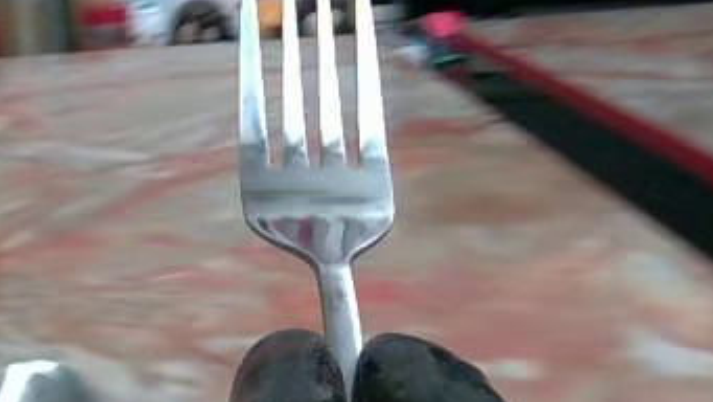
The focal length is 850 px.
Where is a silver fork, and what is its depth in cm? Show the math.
Pixel: (323, 210)
Edges: (240, 188), (390, 172)
Apparent span = sqrt((390 - 240)^2 + (188 - 172)^2) = 151 px
True span ≈ 2.3 cm
Distance = focal length * true span / apparent span = 850 * 2.3 / 151 = 12.9 cm
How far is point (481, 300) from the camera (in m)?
0.380
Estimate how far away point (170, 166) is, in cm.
56.0
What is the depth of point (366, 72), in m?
0.148
